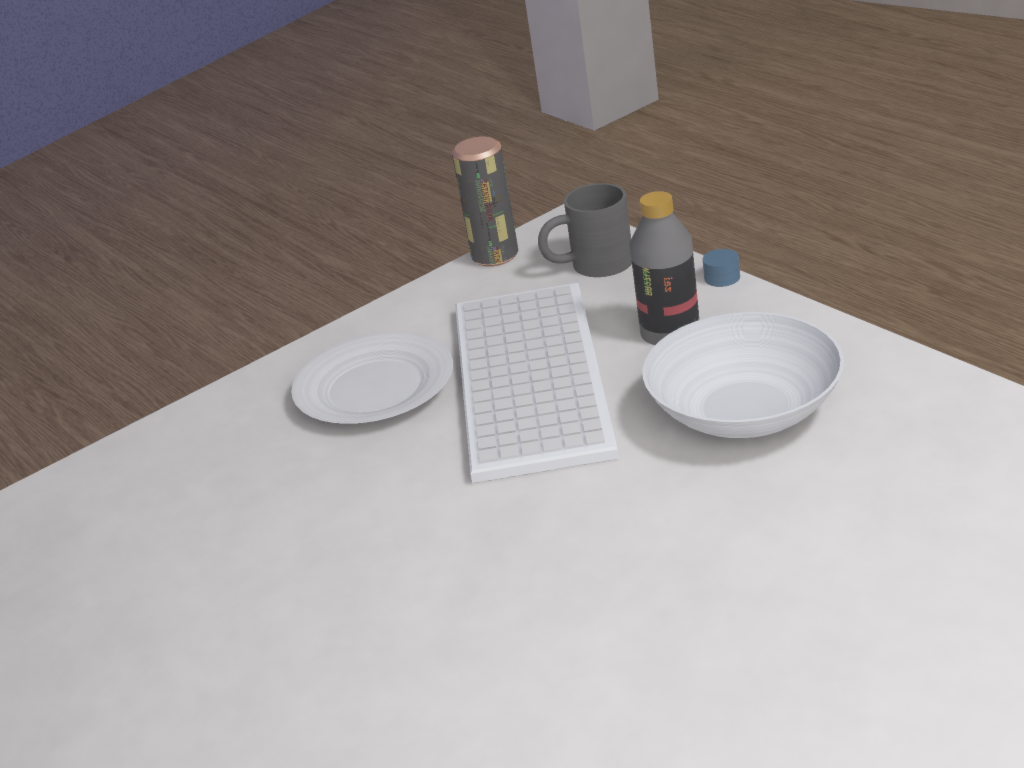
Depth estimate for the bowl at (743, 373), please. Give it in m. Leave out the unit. 1.39
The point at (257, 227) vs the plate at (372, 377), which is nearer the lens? plate at (372, 377)
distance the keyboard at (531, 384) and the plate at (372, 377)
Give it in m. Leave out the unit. 0.17
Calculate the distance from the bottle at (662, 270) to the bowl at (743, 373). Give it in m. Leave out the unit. 0.12
